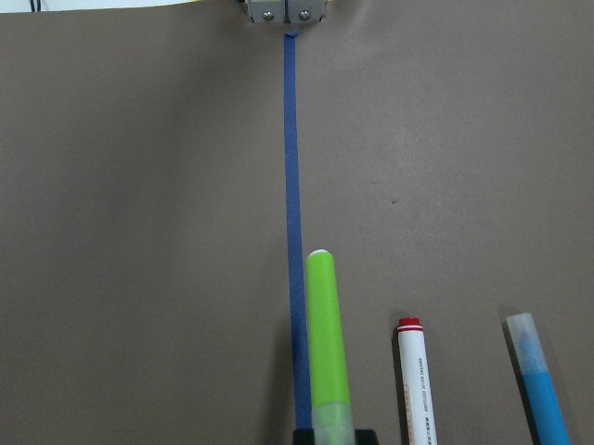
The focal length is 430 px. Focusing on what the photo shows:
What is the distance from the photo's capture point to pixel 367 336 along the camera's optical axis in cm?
27.6

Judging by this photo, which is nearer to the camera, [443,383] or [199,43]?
[443,383]

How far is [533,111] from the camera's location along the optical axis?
1.152 ft

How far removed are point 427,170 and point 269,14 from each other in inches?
7.85

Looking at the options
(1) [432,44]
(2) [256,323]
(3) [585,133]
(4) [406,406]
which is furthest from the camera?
(1) [432,44]

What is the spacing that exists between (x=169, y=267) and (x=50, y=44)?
0.837 ft

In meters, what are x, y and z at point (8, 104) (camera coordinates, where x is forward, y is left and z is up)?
(0.361, 0.244, 0.099)

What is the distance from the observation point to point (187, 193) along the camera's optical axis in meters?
0.32

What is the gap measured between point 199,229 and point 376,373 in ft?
0.51

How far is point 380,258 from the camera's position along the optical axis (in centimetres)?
29.9

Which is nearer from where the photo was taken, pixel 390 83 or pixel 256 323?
pixel 256 323

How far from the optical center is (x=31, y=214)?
0.32 metres

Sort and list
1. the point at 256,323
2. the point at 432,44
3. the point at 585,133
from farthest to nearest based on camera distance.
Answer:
the point at 432,44, the point at 585,133, the point at 256,323

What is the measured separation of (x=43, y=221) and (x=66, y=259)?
0.04 meters

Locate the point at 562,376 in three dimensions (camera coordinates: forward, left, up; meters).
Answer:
(0.264, -0.165, -0.097)

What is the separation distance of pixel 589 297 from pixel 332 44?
28.4cm

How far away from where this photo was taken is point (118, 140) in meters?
0.34

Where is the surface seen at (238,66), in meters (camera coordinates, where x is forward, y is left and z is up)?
(0.376, 0.052, 0.136)

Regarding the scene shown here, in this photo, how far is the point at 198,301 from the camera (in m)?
0.29

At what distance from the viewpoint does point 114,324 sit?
0.922 ft

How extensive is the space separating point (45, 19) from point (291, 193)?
11.88 inches

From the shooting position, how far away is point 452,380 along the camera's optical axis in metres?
0.26

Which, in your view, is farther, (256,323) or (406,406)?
(256,323)
